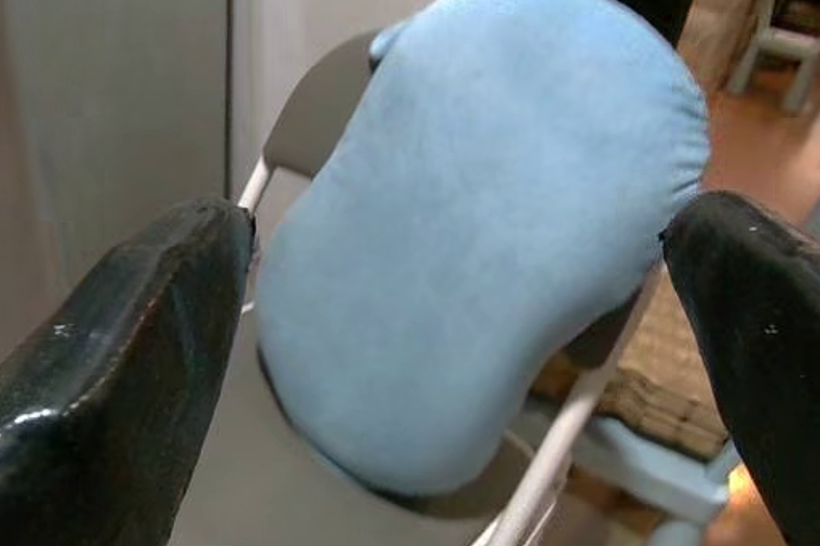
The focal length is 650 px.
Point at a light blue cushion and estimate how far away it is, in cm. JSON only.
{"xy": [487, 211], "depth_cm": 49.2}
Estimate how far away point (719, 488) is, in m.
0.82
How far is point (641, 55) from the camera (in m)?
0.47
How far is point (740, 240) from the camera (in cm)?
8.4
